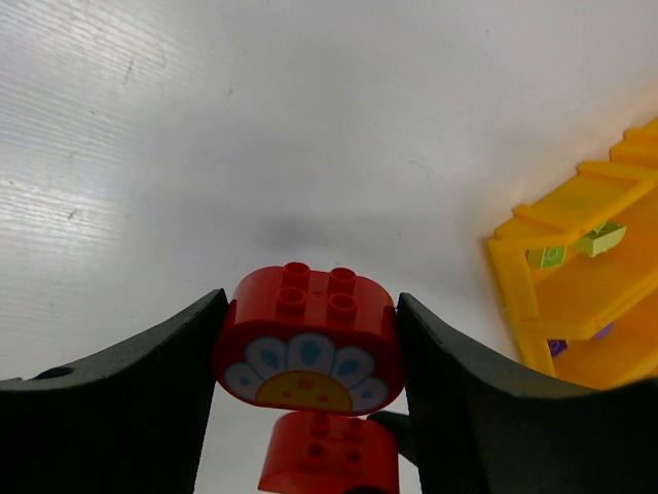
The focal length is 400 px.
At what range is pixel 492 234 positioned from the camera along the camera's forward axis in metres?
0.414

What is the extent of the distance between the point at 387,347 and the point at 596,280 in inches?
16.27

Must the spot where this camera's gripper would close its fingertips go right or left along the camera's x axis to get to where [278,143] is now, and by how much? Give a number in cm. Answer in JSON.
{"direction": "left", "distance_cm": 3.2}

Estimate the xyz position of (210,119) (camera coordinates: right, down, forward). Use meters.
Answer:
(-0.083, -0.091, 0.282)

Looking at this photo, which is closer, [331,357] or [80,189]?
[331,357]

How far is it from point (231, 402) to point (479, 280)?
27.9 centimetres

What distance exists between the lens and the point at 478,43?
336mm

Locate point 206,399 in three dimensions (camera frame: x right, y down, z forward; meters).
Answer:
(-0.037, 0.046, 0.123)

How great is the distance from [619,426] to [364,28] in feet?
1.037

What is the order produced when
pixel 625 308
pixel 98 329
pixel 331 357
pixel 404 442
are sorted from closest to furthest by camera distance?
1. pixel 331 357
2. pixel 404 442
3. pixel 98 329
4. pixel 625 308

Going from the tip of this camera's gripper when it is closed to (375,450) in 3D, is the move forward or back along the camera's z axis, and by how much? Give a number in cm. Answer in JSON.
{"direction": "forward", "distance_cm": 2.9}

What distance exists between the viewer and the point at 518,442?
2.28 inches

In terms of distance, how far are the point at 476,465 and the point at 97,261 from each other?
29.1cm

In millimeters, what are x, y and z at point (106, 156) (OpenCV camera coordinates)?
(-148, -62, 267)

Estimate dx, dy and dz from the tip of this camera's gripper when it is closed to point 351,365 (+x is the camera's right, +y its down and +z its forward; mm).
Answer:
(13, 17, -28)

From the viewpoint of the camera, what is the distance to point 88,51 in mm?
245

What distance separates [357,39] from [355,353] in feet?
0.857

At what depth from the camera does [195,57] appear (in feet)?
0.874

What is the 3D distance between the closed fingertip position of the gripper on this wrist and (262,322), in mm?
37

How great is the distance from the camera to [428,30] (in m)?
0.317

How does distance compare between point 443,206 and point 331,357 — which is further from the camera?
point 443,206

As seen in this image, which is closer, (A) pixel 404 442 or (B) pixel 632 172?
(A) pixel 404 442

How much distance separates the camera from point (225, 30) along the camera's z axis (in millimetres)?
267

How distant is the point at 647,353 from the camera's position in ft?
1.508

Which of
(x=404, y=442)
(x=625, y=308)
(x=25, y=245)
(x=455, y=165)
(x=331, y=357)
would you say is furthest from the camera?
(x=625, y=308)

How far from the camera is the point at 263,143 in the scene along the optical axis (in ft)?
0.988

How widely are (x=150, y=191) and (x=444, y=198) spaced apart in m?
0.253
